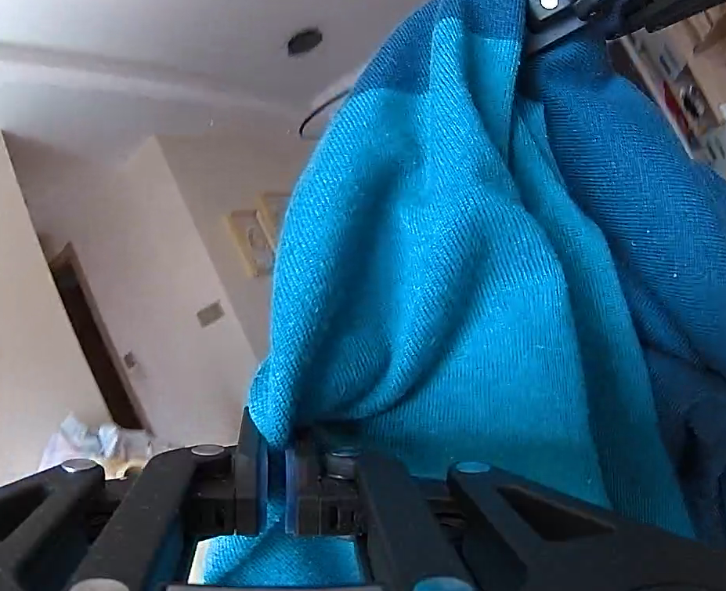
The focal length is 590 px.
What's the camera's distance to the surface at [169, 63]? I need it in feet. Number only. 8.7
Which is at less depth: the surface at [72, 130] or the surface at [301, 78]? surface at [72, 130]
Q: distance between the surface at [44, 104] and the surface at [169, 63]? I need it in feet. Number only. 2.5
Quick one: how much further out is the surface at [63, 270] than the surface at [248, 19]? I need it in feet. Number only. 1.9
